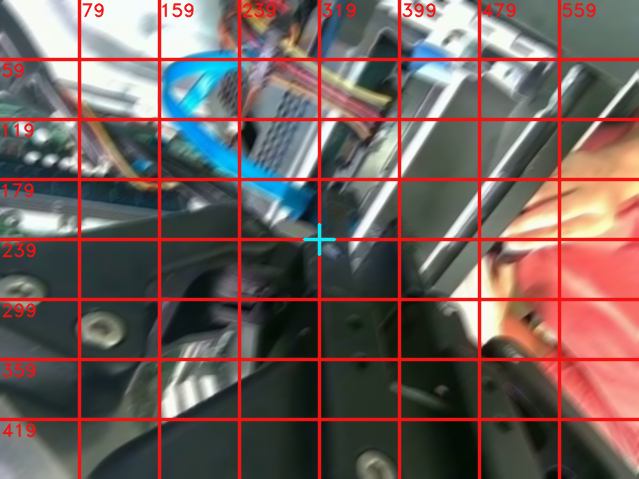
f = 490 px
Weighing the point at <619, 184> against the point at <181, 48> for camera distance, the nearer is the point at <181, 48>.
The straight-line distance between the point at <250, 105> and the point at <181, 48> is 0.079 meters.
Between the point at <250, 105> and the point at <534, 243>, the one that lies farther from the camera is the point at <534, 243>.
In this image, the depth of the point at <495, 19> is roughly 0.163 meters.
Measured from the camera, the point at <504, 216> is 0.231 meters away.
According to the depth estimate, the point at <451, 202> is 0.247 meters from the camera.
